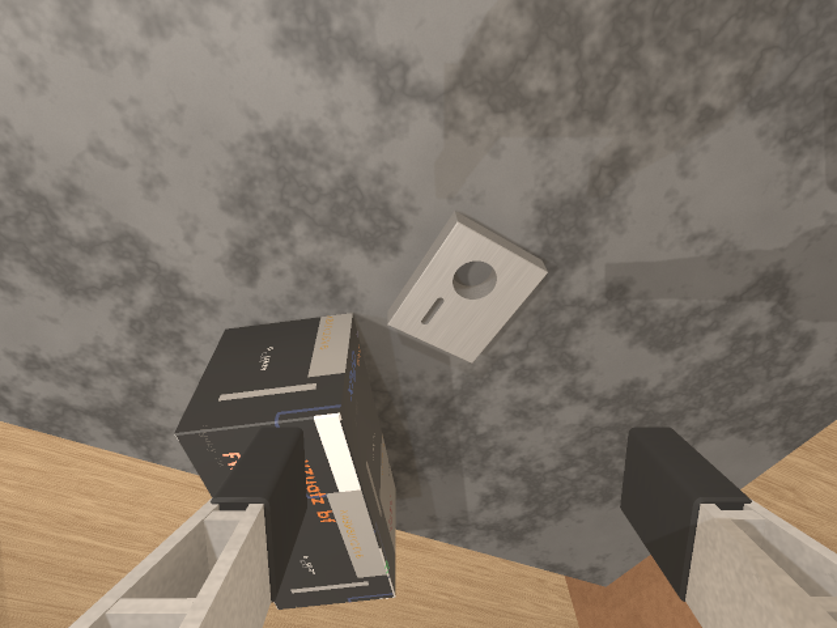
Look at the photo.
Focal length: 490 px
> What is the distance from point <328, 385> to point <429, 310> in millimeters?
78 mm
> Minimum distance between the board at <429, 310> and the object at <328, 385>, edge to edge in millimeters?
21 mm
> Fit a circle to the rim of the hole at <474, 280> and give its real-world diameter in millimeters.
24 mm
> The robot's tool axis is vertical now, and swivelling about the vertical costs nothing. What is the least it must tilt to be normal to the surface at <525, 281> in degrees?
0 deg
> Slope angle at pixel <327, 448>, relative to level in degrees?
0 deg
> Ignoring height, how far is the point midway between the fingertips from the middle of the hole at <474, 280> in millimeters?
61 mm
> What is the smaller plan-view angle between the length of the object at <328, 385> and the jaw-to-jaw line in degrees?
82 deg
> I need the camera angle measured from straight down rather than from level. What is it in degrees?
34 deg
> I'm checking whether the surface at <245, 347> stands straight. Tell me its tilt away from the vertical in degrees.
0 deg
